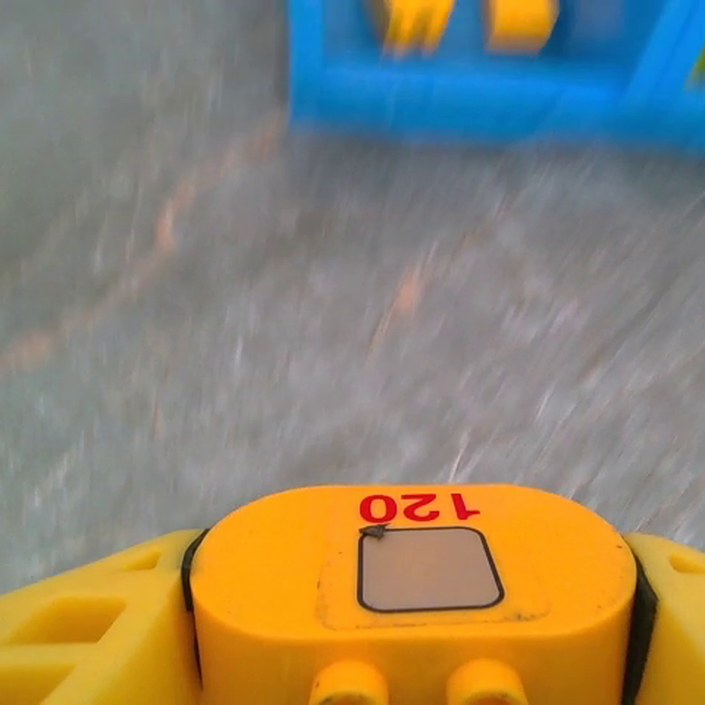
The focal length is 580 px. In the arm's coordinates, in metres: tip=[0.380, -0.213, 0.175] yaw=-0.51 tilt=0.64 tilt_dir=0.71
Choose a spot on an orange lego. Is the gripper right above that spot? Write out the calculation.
Orange lego: at (530, 520)
Where the gripper would land: (412, 567)
Error right in the image ≈ 0.013 m
Error up in the image ≈ 0.009 m
Image right, in the arm's axes = (cos(yaw), sin(yaw)) = (cos(-0.51), sin(-0.51)) = (0.873, -0.488)
Image up, in the arm's axes = (-sin(yaw), cos(yaw)) = (0.488, 0.873)
Move = error right · image right + error up · image up = 0.013 · (0.873, -0.488) + 0.009 · (0.488, 0.873) = (0.016, 0.002) m
New position = tip + move = (0.380, -0.213) + (0.016, 0.002) = (0.396, -0.211) m
Distance to move = √(0.016² + 0.002²) = 0.016 m
Lined up (within 0.02 m)? 0.016 < 0.02, so yes
